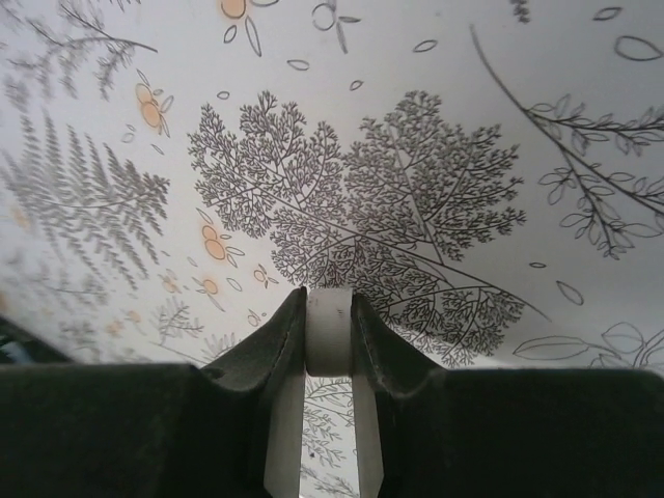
Q: fingers to the white cap seen at (329, 343) how far
Tell me briefly.
A: 0.022 m, roughly.
